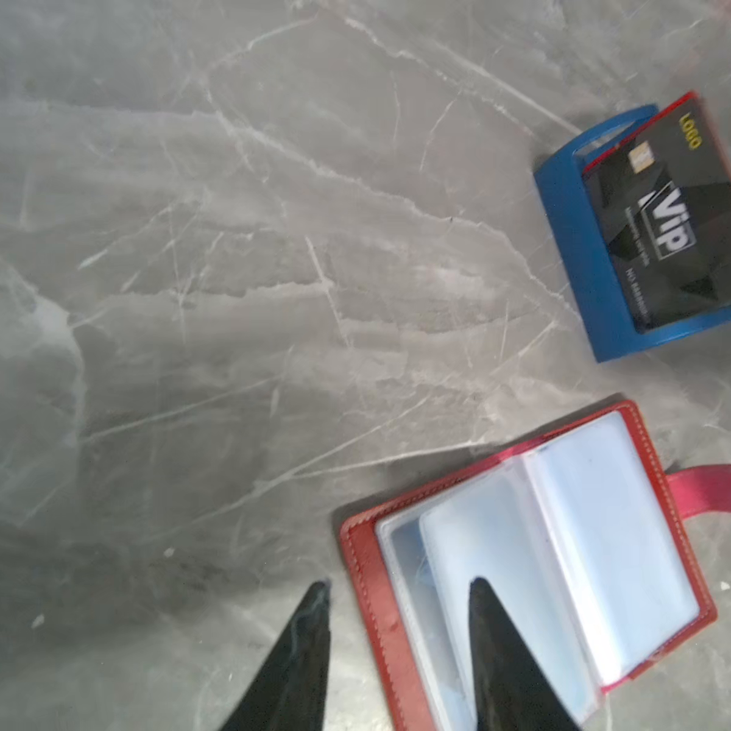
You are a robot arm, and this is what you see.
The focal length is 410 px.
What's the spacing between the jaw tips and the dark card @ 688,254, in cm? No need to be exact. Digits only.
19
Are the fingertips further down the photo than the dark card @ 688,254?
Yes
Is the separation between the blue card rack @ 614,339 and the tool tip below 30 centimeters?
Yes
